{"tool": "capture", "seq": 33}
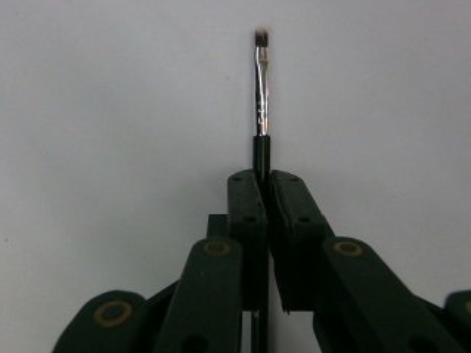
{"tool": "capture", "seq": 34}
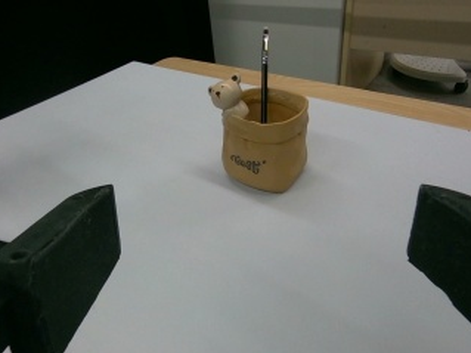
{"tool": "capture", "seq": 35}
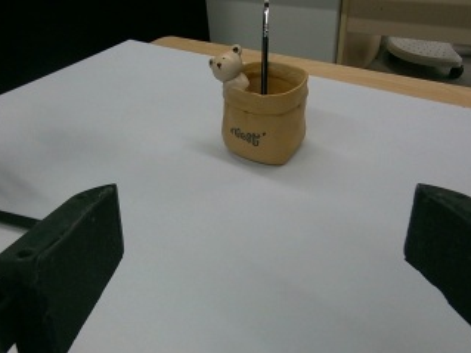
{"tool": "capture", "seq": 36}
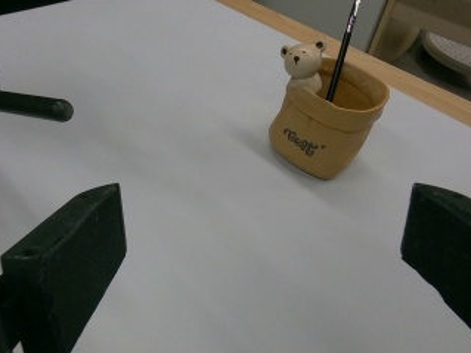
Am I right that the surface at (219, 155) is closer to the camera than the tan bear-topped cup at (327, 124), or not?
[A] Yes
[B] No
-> [B]
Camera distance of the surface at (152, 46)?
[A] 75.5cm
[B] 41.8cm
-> [B]
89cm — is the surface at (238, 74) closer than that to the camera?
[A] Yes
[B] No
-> [A]
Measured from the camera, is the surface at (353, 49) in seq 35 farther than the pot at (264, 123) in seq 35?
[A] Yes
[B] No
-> [A]
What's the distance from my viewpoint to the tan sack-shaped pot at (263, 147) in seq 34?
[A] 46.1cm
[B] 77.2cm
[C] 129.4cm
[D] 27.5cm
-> [D]
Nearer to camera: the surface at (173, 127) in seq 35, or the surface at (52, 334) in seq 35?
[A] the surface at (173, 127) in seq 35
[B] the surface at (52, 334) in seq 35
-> [B]
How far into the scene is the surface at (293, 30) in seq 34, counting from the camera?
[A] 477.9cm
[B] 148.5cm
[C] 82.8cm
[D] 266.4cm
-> [B]
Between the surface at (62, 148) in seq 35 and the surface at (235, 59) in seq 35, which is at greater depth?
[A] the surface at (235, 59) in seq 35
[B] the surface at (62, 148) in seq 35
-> [B]
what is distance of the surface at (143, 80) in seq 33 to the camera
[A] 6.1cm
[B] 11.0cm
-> [B]
